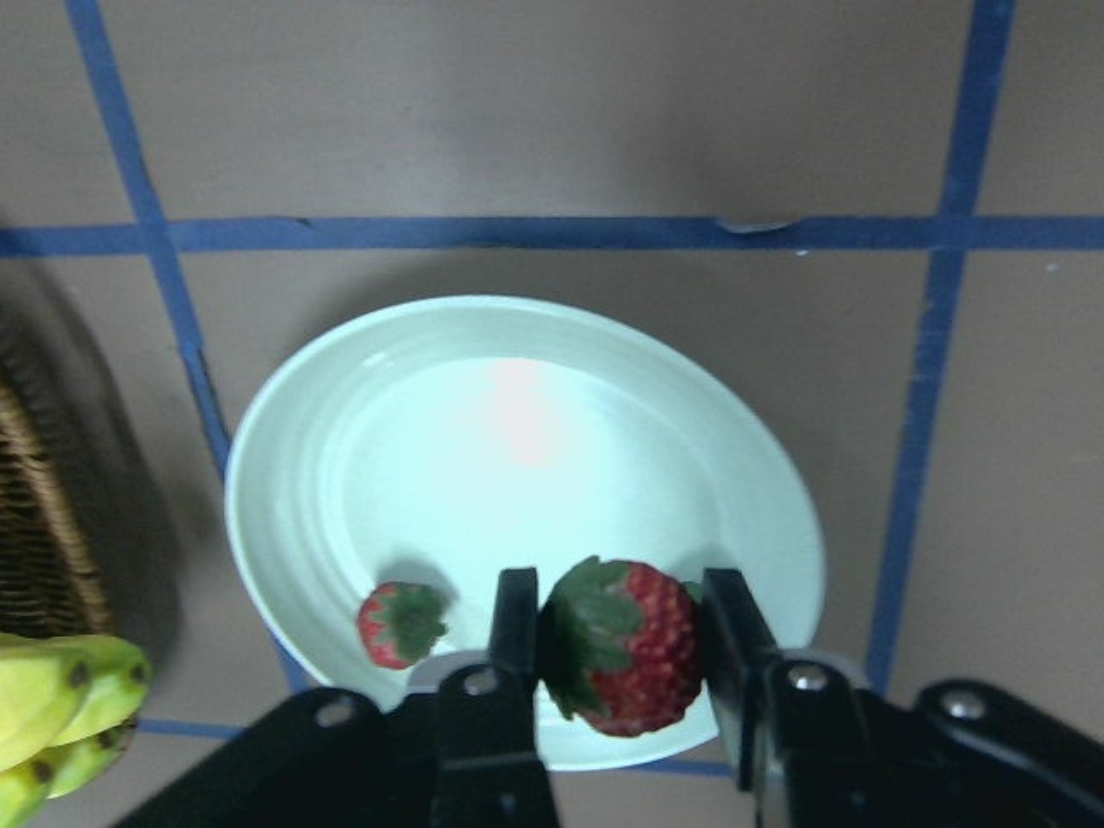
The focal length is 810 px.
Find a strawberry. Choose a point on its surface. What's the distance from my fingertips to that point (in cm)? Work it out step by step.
Where the fingertips would meet: pixel (623, 607), depth ≈ 15.9 cm
Strawberry: pixel (618, 620), depth ≈ 13.7 cm
Forward = object depth − fingertip depth = 13.7 − 15.9 = -2.2 cm
Right of the fingertips ≈ -0.2 cm
Down from the fingertips ≈ -0.3 cm
Total distance = √(forward² + right² + down²) = √((-2.2)² + (-0.2)² + (-0.3)²) = 2.2 cm
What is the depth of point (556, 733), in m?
0.321
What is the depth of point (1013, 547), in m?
0.272
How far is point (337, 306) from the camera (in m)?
0.255
